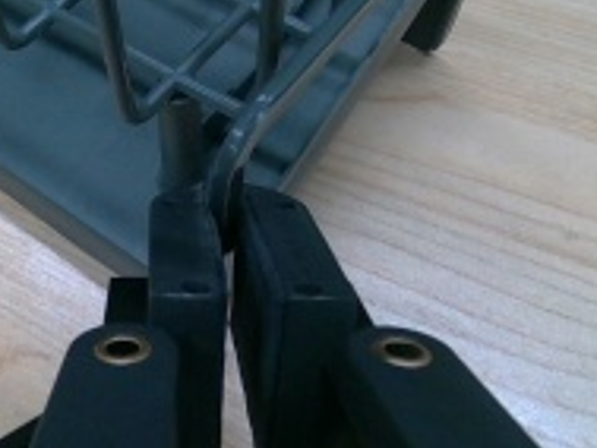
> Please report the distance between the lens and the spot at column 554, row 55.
Roughly 182 millimetres from the viewpoint.
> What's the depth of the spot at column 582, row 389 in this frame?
Its depth is about 138 millimetres.
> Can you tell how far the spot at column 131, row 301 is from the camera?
Roughly 86 millimetres.
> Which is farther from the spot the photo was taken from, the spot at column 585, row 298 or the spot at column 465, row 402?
The spot at column 585, row 298 is farther.
